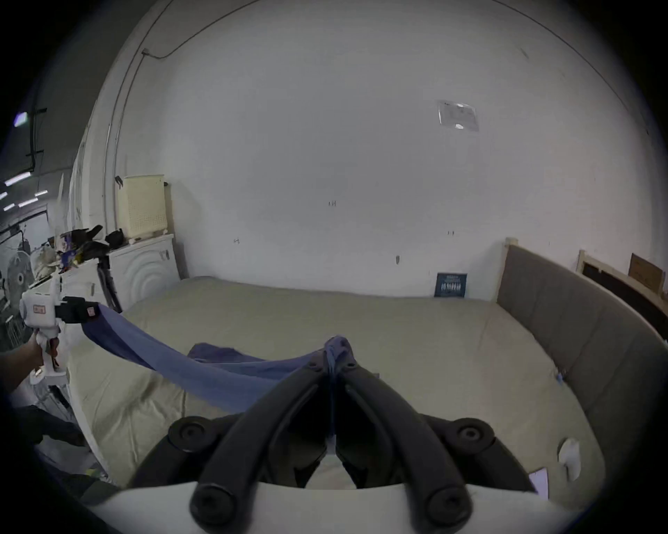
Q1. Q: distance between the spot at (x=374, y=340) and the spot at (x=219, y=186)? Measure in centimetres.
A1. Around 127.1 centimetres.

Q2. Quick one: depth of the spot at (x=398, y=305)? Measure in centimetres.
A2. It's 88.1 centimetres away.

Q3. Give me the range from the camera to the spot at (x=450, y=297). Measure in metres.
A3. Close to 0.922 metres.

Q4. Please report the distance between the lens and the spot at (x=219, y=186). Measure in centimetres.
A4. About 109.4 centimetres from the camera.

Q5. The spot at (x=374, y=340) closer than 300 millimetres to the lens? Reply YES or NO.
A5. NO

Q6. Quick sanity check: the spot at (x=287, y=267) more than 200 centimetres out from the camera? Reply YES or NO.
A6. NO

